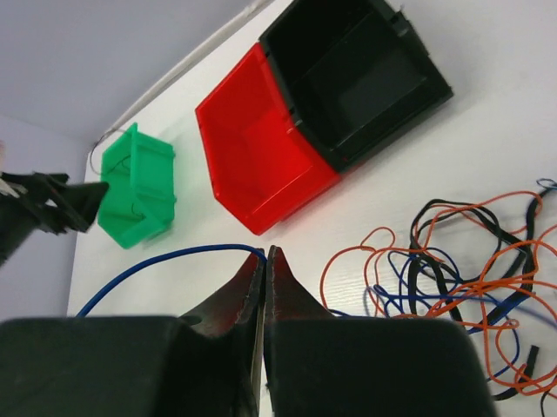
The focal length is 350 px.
> Say which is more distant from the camera: the red bin at (252, 165) or the black bin at (348, 78).
The red bin
> What depth would a depth sensor at the camera report for the point at (302, 162)?
0.404 m
> The point at (392, 41) is how far from the black bin at (348, 78)?
0.057 m
> Is the point at (314, 164) farther from the camera than the point at (90, 106), or is it the other way around?
The point at (90, 106)
> What is the distance between the red bin at (252, 165) and the point at (90, 106), measured point to point?
0.613 m
